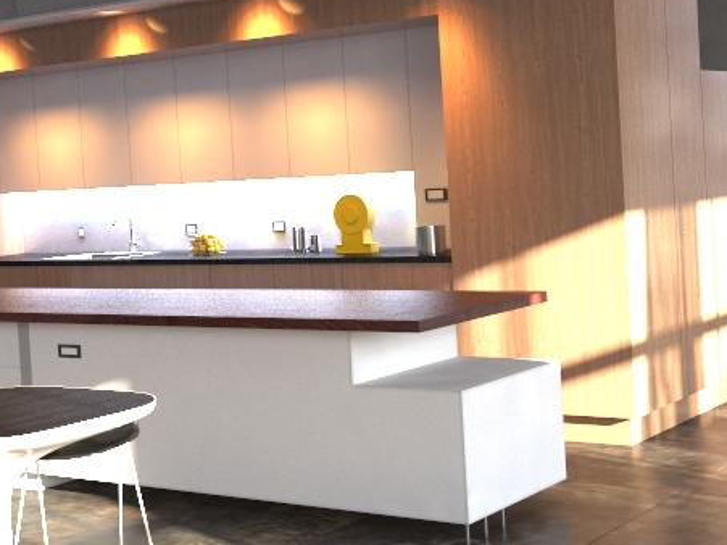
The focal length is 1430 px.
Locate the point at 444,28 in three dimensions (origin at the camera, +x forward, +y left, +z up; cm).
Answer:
(817, -46, 140)

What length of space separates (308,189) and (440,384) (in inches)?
155

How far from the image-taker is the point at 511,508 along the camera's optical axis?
6603 millimetres

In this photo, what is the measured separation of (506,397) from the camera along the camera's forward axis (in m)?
6.21

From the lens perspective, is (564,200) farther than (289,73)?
No

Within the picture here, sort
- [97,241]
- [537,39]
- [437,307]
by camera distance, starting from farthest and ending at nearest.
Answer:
[97,241] → [537,39] → [437,307]

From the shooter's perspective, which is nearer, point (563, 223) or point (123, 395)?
point (123, 395)

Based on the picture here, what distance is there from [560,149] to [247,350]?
2331 millimetres

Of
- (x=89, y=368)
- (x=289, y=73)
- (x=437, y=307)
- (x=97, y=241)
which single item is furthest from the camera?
(x=97, y=241)

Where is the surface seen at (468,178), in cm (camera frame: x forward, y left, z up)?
(818, -59, 54)

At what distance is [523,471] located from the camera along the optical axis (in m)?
6.33

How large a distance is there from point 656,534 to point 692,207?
291 cm

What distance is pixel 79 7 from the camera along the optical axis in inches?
358

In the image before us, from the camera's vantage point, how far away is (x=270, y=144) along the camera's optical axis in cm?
964

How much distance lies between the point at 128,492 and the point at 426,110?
3.13 m

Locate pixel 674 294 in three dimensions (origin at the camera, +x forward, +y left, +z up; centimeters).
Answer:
(823, -176, -12)

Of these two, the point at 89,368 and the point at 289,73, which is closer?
the point at 89,368

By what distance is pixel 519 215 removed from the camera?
316 inches

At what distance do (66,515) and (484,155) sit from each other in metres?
3.06

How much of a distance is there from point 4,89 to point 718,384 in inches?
230

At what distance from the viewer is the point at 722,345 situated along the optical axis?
8.85m

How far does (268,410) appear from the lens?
646 cm

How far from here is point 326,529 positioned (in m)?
6.38
